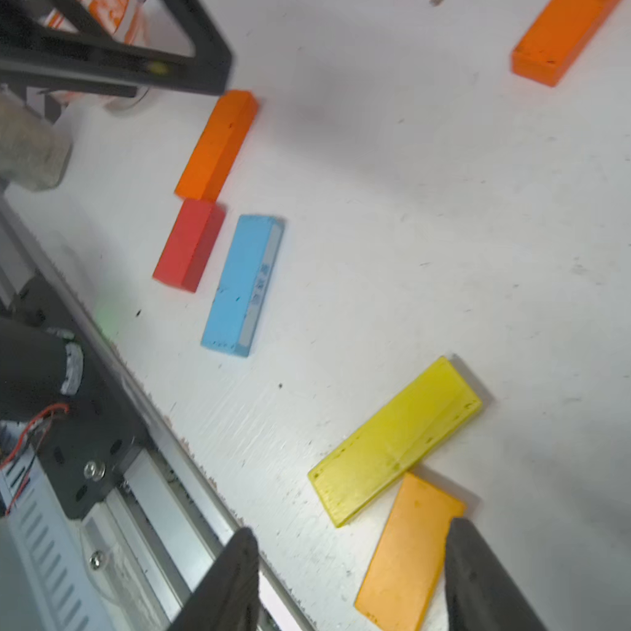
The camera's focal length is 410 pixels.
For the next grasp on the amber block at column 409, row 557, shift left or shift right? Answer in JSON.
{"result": "right"}

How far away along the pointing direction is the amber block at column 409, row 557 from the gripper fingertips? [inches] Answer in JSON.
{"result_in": 2.0}

